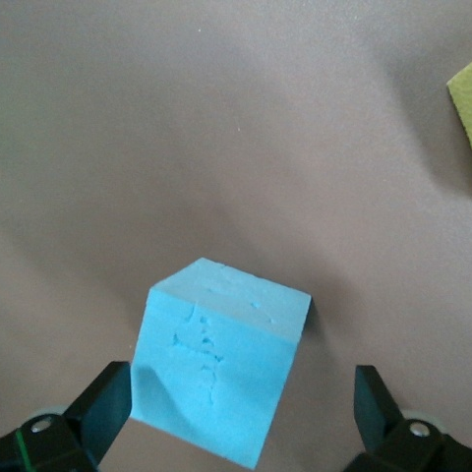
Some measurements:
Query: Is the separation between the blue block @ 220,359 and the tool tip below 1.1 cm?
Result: nope
